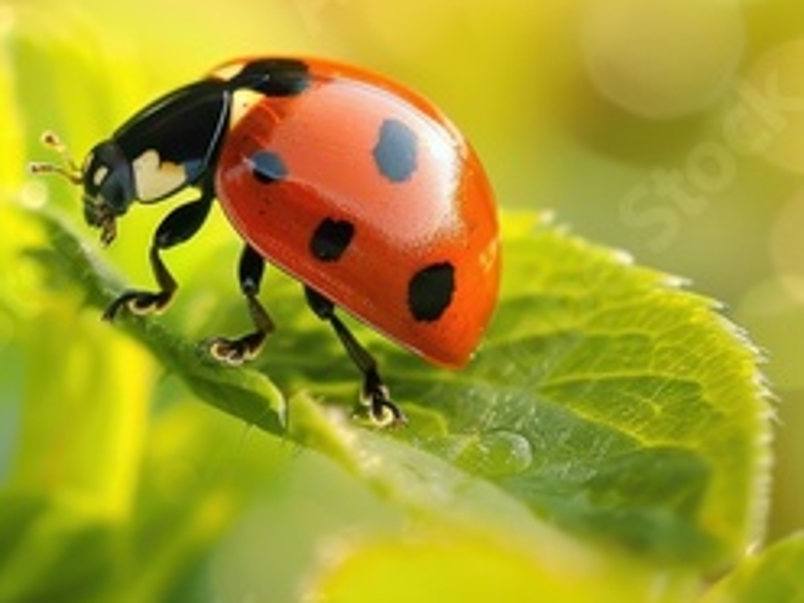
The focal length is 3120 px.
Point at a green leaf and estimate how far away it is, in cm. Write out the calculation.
Location: (533, 393)
Edge pixels: (53, 257), (766, 445)
Span in pixels = √((766 − 53)² + (445 − 257)²) = 737 px
Physical span ≈ 1.1 cm
Depth = focal length × physical span / span in pixels = 3120 × 1.1 / 737 = 4.7 cm
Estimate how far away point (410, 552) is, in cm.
3.9
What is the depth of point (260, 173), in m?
0.054
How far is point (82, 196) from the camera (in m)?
0.057
